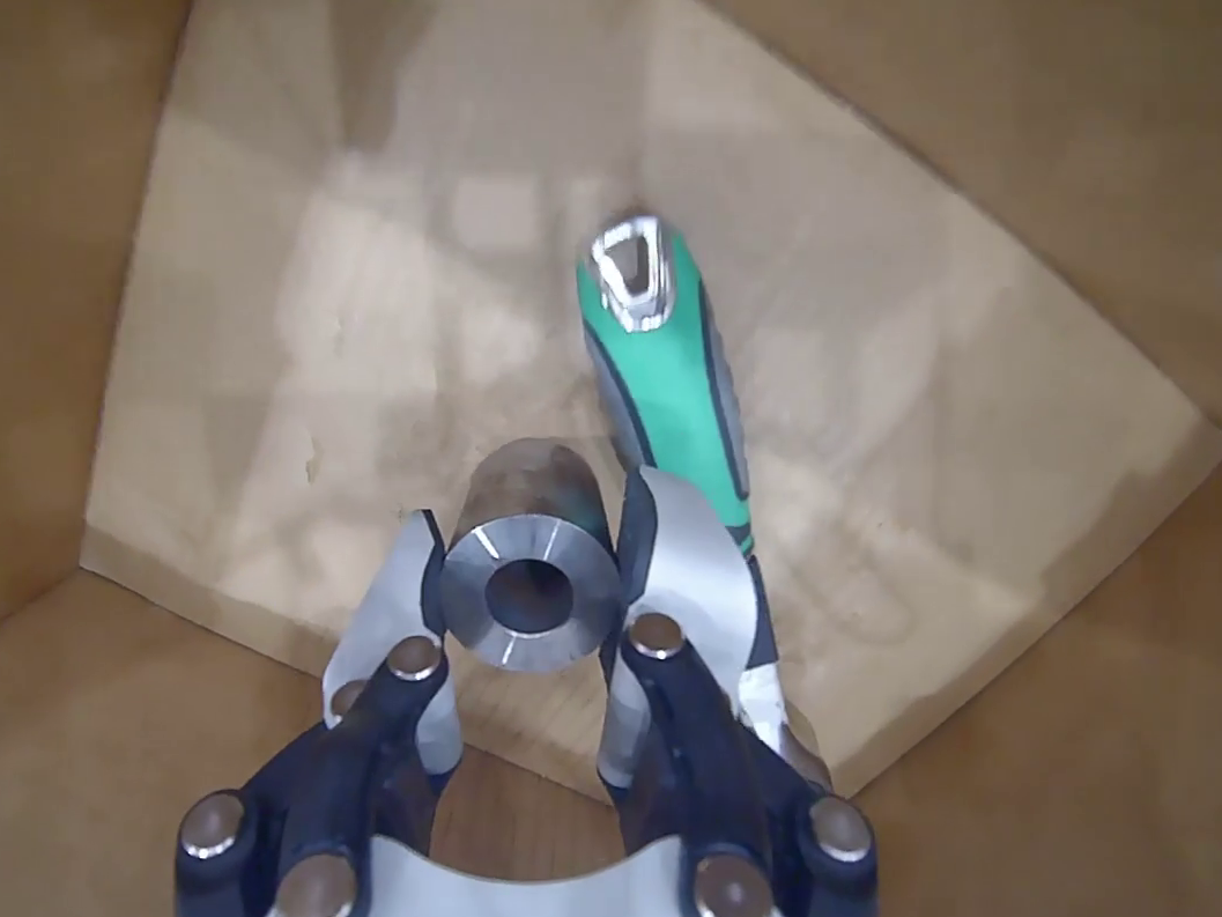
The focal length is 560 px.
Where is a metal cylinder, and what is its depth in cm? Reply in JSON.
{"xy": [528, 581], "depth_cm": 11.6}
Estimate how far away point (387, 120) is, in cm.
12.1
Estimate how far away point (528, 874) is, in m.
0.18
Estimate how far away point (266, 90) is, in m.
0.12
